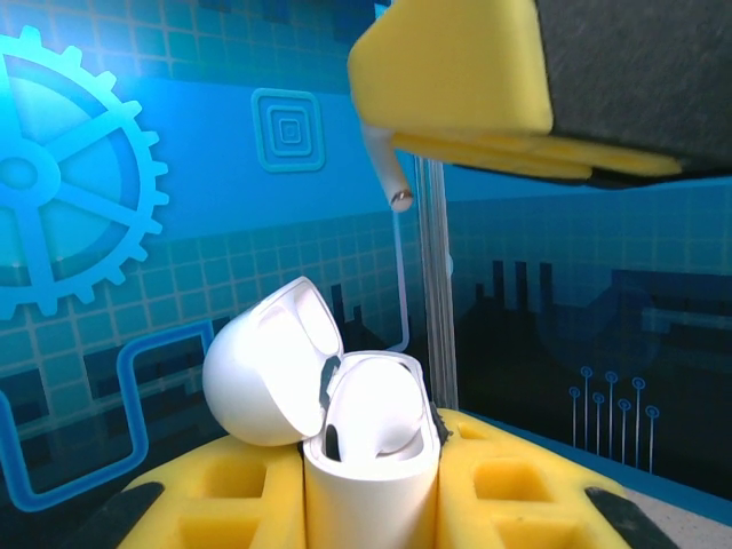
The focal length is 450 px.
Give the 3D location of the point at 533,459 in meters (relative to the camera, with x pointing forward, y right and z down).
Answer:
(0.079, 0.030, 0.033)

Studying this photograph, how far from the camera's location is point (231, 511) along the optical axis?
68mm

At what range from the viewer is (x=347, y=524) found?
0.073 meters

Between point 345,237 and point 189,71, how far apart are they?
32.3 cm

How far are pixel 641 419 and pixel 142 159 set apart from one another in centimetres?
75.9

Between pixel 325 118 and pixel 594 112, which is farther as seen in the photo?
pixel 325 118

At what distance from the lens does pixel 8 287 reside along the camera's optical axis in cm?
44.0

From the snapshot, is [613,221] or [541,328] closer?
[613,221]

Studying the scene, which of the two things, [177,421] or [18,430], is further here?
[177,421]

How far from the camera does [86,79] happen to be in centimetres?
47.5

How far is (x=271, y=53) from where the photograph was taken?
0.621m

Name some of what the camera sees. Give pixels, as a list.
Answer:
- white charging case (368, 463)

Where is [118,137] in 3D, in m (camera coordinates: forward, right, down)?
(0.499, -0.280, -0.154)

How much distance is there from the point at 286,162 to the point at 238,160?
75 mm

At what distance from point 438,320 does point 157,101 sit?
595 mm

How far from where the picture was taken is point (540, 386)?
0.757 metres

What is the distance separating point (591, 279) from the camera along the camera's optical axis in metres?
0.659

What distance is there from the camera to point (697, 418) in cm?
59.1
